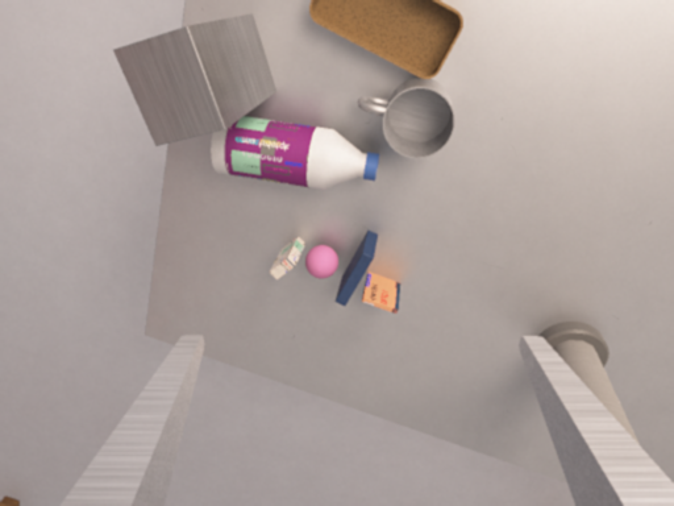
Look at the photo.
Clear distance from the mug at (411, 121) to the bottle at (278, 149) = 21 mm
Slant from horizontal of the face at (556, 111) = 0°
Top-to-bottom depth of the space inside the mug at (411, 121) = 51 mm
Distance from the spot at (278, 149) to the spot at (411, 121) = 149 mm
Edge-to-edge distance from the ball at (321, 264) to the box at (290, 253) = 8 mm
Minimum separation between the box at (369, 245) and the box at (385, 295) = 14 mm
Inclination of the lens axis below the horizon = 59°
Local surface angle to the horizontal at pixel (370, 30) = 0°
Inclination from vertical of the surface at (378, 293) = 0°
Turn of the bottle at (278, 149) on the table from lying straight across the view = 6°
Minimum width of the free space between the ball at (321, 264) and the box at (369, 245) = 14 mm
